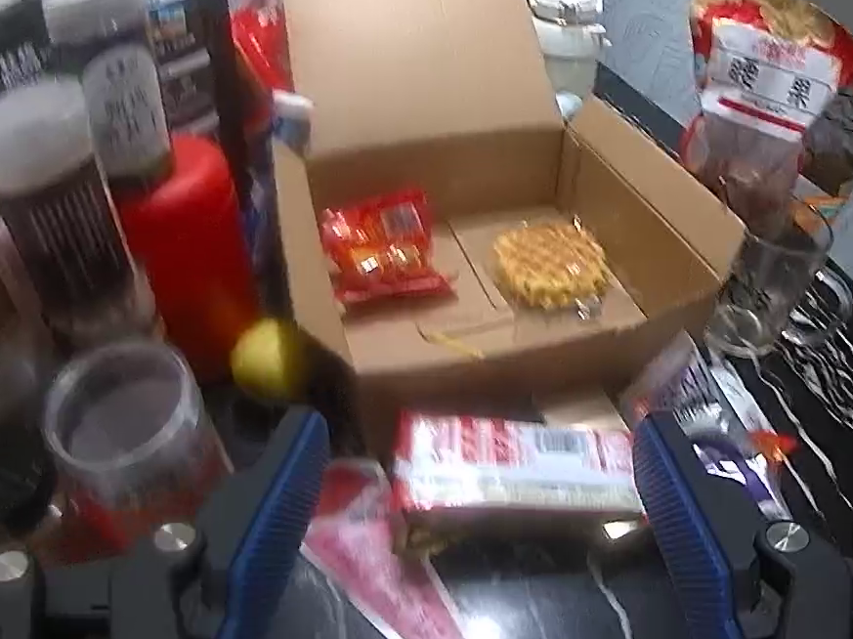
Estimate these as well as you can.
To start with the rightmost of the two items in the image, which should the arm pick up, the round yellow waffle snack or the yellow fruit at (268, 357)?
The round yellow waffle snack.

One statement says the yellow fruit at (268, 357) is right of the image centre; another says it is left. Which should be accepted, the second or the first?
The second.

